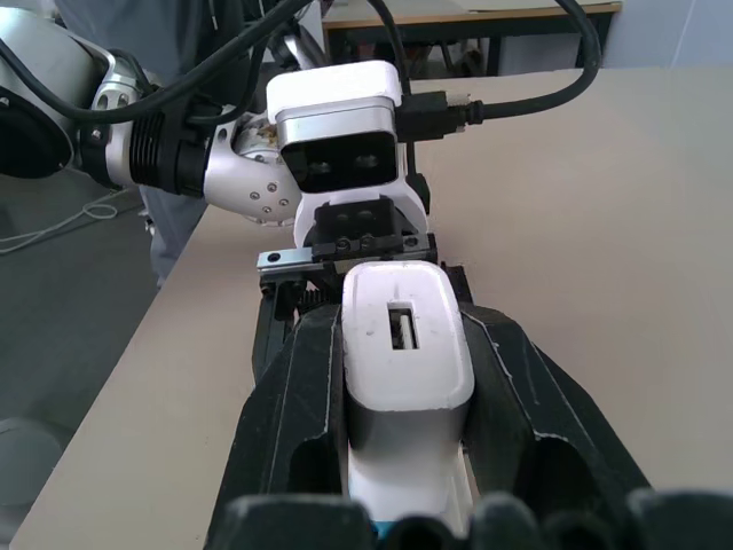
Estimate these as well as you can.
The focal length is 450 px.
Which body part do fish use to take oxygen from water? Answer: Fish use their gills to take oxygen from water.
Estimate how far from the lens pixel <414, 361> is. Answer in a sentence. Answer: I'd estimate 79 millimeters.
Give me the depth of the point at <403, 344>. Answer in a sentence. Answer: The point at <403, 344> sits about 84 millimeters away.
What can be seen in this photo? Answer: Robot arm, black gripper, cables, tabletop, floor, part of a person
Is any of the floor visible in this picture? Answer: Yes, on the left
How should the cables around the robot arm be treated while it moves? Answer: Keep them slack and free of snags
